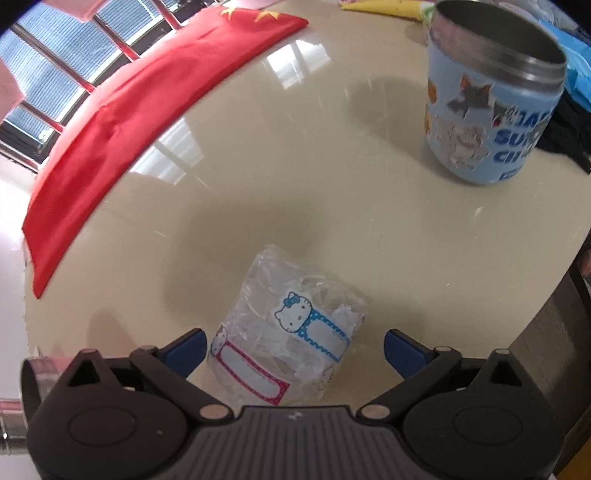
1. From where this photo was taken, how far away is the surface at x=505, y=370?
0.065 meters
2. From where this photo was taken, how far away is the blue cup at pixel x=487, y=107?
0.095 meters
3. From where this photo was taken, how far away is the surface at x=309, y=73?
0.246 meters
